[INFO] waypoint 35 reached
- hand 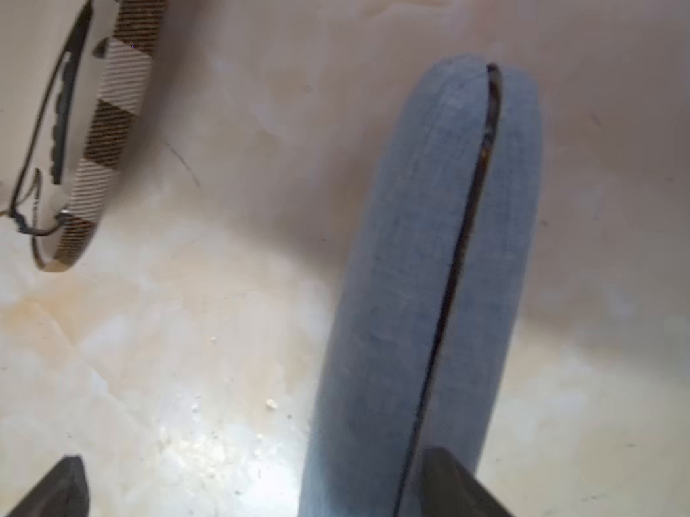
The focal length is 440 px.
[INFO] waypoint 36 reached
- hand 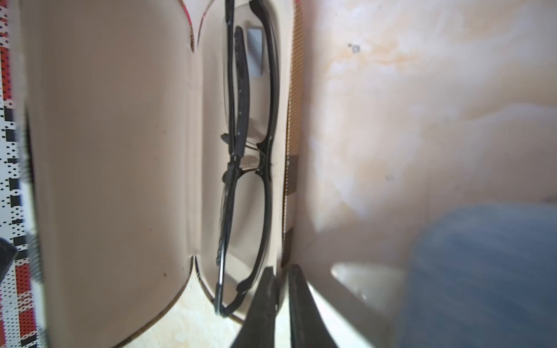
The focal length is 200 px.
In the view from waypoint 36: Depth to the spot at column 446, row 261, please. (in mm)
69 millimetres.

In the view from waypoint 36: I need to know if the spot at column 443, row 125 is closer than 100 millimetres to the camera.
Yes.

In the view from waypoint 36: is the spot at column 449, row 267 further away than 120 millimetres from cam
No.

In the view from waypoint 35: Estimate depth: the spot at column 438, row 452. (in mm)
103 millimetres.

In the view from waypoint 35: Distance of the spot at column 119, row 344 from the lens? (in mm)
168 millimetres.

